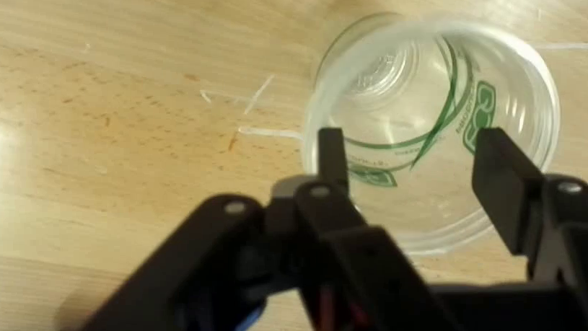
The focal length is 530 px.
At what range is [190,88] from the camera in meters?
0.274

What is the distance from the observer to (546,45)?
29.0cm

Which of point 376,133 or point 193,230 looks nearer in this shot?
point 193,230

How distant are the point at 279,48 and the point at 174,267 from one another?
0.626 feet

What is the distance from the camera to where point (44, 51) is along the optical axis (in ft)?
0.843

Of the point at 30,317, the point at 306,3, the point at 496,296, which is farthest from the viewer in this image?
the point at 30,317

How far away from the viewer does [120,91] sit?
27.0cm

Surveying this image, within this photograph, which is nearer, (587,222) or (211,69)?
(587,222)

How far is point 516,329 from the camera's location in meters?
0.083

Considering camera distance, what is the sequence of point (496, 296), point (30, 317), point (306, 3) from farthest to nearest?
point (30, 317) > point (306, 3) > point (496, 296)

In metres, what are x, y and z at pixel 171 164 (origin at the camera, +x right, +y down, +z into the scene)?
(-0.066, -0.001, 0.292)

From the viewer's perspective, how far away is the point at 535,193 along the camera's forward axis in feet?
0.416

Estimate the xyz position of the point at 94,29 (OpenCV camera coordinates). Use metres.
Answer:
(-0.094, -0.064, 0.255)

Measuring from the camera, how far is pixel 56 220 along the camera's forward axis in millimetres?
298

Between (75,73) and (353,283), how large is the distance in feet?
0.728

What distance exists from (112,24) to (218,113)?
0.220 ft

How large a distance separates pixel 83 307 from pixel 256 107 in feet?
0.529

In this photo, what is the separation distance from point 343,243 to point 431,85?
21.2cm

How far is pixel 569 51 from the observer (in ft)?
0.964

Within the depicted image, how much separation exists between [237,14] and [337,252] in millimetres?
193

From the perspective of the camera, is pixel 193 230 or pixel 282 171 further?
pixel 282 171

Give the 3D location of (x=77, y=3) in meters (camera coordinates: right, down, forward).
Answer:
(-0.100, -0.075, 0.250)

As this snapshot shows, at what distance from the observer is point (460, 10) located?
27.4 cm
